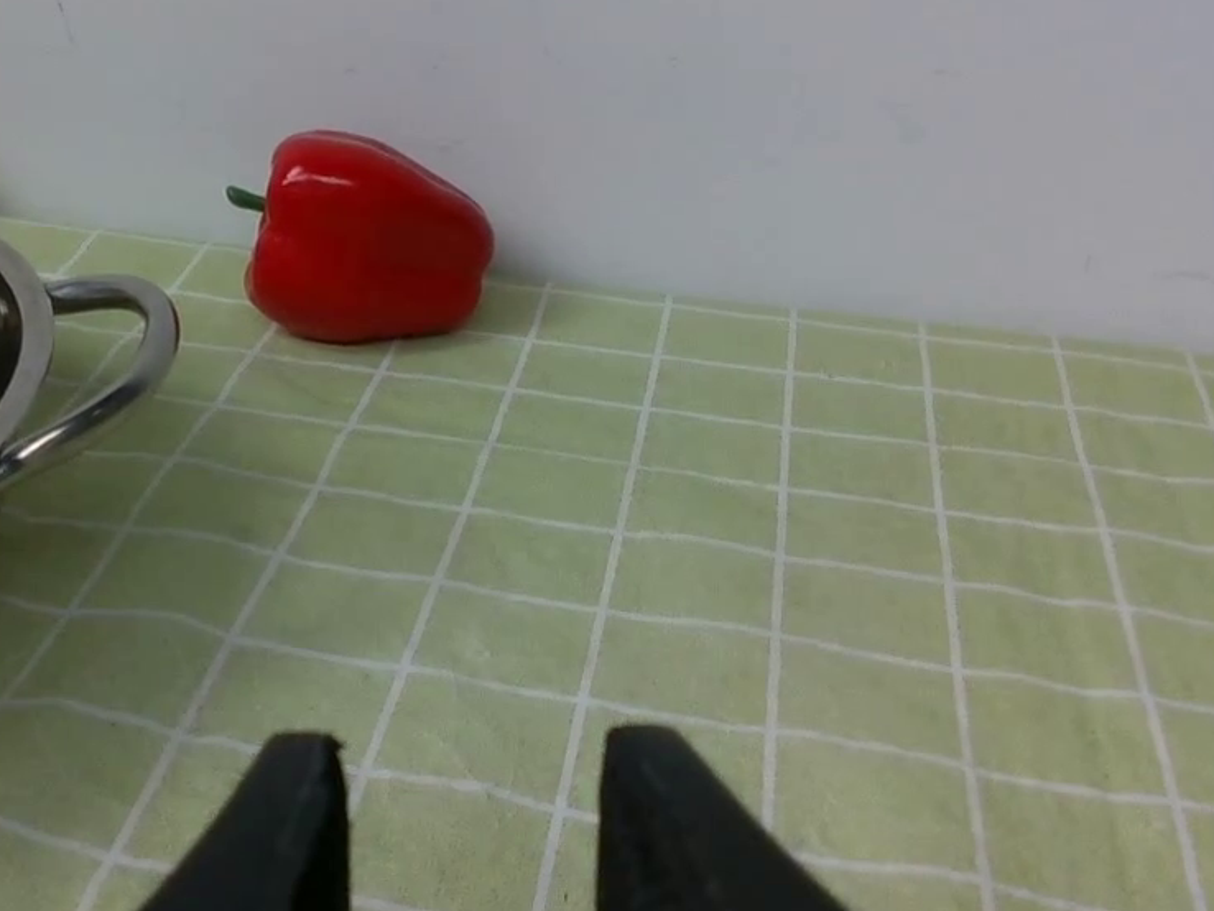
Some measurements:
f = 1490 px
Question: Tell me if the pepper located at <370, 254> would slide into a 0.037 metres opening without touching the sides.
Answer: No

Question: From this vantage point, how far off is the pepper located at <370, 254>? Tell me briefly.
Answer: Relative to the camera, the pepper located at <370, 254> sits at a depth of 532 millimetres.

